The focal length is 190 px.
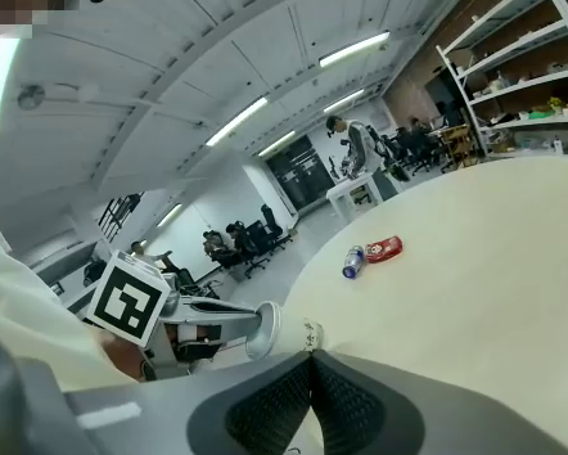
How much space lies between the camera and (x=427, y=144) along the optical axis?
3.521 m

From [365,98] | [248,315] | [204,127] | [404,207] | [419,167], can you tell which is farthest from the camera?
[365,98]

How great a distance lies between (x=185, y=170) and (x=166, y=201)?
6.070ft

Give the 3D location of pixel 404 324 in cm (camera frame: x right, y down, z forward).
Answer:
(17.7, 14.2, 23.1)

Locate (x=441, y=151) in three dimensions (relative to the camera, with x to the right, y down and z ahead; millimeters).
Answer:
(3042, -1653, 3076)

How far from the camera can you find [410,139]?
3.609 m

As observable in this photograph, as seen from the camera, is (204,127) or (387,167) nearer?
(387,167)

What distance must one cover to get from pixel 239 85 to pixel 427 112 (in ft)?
14.569

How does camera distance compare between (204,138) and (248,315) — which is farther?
(204,138)

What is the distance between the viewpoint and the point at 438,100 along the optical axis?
2.802 metres

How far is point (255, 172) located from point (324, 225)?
2.538 m

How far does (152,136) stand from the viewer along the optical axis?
2669 millimetres

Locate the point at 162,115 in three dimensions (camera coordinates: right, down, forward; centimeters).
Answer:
(-169.4, -157.5, 240.3)

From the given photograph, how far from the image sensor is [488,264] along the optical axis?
0.683 ft

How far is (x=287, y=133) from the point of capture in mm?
5392

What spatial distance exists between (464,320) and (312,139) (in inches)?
239.12

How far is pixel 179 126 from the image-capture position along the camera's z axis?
287.5 centimetres

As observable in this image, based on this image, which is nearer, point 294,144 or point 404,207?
point 404,207

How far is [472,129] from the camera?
245.0cm

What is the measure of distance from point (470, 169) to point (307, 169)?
5.420 m

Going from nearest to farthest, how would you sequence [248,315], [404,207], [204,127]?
1. [248,315]
2. [404,207]
3. [204,127]

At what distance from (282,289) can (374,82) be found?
20.271ft

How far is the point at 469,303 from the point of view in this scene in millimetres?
182
